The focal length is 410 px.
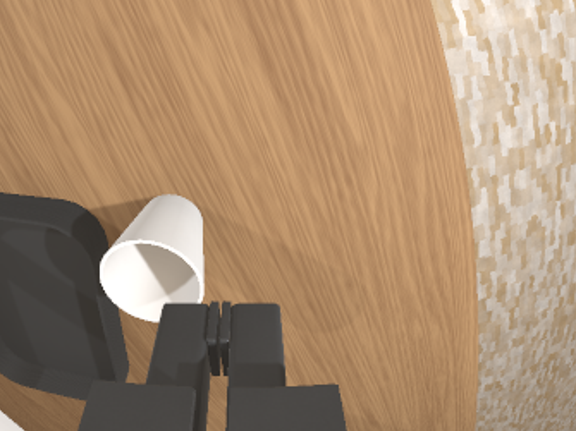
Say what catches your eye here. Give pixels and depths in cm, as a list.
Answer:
- cup (155, 267): 36.4 cm
- tray (35, 289): 41.9 cm

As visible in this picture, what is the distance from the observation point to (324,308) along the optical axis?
0.449 m

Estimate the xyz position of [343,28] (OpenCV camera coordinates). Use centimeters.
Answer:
(4.5, -14.8, 29.6)

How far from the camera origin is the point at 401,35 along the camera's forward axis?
0.301m

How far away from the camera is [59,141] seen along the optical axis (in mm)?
331

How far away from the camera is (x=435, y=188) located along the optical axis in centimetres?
37.6

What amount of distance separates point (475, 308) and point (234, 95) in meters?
0.384

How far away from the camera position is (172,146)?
1.119ft

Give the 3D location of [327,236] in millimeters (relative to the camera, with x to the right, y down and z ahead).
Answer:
(39, 20, 398)

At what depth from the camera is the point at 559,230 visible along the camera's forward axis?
4.831 feet

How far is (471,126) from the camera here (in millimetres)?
1218

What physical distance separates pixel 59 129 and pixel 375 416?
59.1cm

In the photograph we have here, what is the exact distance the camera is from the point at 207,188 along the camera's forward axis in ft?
1.194
